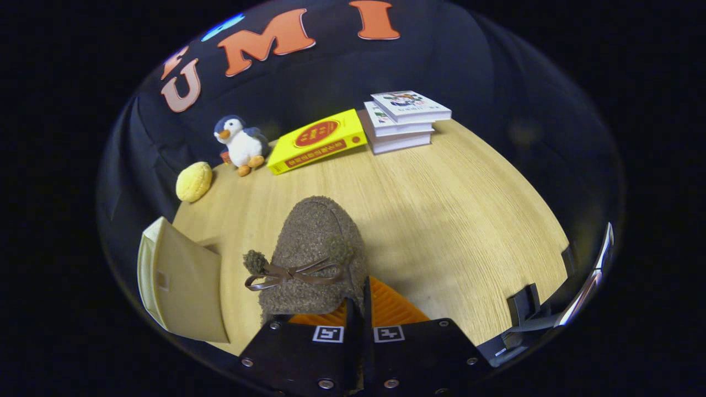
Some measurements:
From where the picture was taken, the yellow book at pixel <319, 140> is about 39.8 centimeters away.
From the wooden table at pixel <452, 220> to the penguin plush at pixel <240, 143> it is 57.9 centimeters.
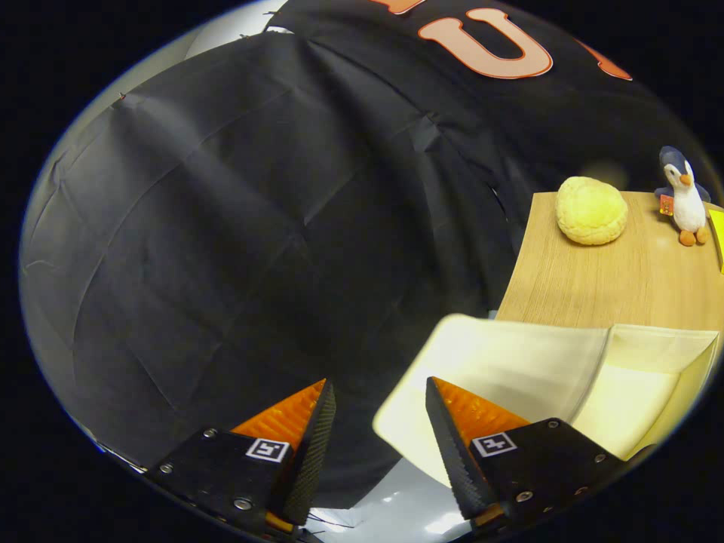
From where the picture was taken, the creased black cloth wall at pixel <224, 227> is about 45.6 centimeters away.
From point <253, 400> to the creased black cloth wall at pixel <224, 227> it is 48.4 centimeters.
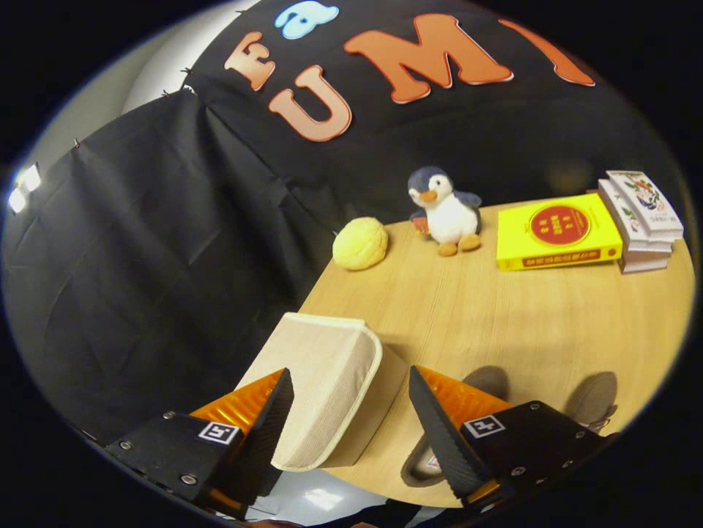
From where the picture was taken, the yellow bun-shaped toy at pixel <359, 244> is about 62.4 centimeters away.
From the wooden table at pixel <529, 323> to the yellow bun-shaped toy at pixel <359, 244> it is 45.3 centimeters.
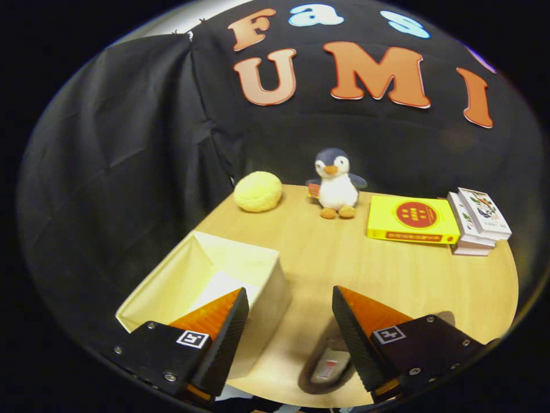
From where the picture was taken, point <160, 98> is about 62.0 centimeters away.
From the open cream fabric storage box at pixel <252, 269> to the round light-wood table at pixel <401, 275> it is 32.7 centimeters.
